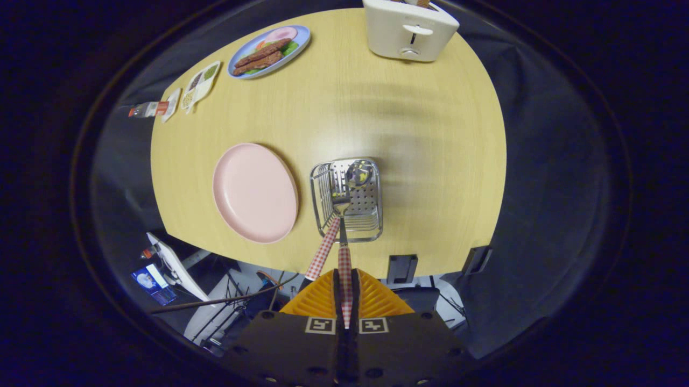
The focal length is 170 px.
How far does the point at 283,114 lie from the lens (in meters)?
0.255

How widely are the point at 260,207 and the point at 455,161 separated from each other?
36.6cm

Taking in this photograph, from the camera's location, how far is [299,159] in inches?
10.81

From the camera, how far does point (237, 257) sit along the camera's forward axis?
363 millimetres

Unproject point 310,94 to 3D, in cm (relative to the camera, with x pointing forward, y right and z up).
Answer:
(24.1, -6.6, 20.2)

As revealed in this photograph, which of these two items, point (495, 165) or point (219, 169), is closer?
point (495, 165)

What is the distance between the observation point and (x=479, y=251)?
26.7cm

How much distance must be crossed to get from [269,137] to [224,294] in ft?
7.930

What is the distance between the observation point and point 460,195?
25.7 centimetres

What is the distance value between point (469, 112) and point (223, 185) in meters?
0.503

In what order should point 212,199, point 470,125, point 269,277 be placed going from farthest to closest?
point 269,277 → point 212,199 → point 470,125

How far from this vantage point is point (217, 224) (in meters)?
0.339

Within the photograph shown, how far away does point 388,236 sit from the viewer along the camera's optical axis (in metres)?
0.293

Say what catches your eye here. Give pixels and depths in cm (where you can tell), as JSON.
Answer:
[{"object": "wooden table", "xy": [409, 129], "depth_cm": 24.1}, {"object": "fork", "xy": [342, 236]}, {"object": "pink plate", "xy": [253, 191], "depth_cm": 29.5}, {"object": "white toaster", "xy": [409, 29]}, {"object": "spoon", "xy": [323, 252]}, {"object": "wire cutlery holder", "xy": [373, 226]}]

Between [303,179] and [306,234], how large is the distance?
0.118 meters

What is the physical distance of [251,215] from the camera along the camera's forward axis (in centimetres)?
31.0

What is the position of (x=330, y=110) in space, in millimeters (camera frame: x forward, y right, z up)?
(247, -30, 161)
